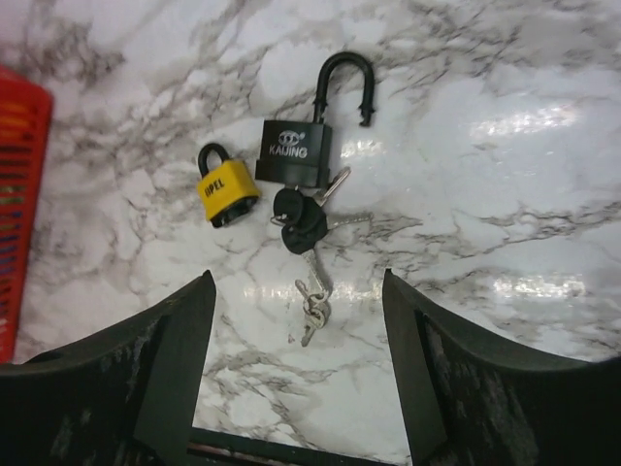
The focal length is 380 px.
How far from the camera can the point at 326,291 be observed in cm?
31.7

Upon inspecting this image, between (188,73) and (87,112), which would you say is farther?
(87,112)

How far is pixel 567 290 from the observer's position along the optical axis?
25.3cm

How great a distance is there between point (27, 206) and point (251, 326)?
0.296m

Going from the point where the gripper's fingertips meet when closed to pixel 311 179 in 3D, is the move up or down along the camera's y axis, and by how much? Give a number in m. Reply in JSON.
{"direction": "up", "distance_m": 0.060}

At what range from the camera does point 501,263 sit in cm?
26.6

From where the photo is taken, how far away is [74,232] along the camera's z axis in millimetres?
423

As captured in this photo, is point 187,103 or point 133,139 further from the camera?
point 133,139

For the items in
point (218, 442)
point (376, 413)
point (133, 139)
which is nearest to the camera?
point (376, 413)

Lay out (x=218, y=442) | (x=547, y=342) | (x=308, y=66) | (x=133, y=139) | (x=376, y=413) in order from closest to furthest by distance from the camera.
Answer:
(x=547, y=342)
(x=308, y=66)
(x=376, y=413)
(x=133, y=139)
(x=218, y=442)

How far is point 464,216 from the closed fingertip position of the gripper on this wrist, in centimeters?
16.9

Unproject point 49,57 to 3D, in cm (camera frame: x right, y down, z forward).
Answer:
(-27.5, -18.5, 39.3)

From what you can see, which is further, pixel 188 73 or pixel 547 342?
pixel 188 73

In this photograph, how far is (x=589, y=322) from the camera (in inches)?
9.91

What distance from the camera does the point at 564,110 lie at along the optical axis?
0.237 meters

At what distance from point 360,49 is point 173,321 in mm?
246

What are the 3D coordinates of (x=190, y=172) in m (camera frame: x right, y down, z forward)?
(-0.113, -0.058, 0.351)

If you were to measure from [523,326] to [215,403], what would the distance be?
11.64 inches

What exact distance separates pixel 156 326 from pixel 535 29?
27.3 cm

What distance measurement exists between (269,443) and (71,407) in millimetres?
357

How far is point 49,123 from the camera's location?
407mm

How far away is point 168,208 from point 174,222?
0.015m

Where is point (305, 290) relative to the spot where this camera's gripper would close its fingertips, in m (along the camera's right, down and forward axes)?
(-0.001, 0.028, 0.177)

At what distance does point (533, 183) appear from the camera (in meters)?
0.250

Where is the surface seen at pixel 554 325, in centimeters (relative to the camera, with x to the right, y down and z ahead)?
(16.6, 6.2, 26.0)

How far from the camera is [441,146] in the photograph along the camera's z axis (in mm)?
267

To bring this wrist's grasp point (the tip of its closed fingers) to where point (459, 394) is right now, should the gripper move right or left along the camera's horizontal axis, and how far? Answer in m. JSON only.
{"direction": "right", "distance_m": 0.034}
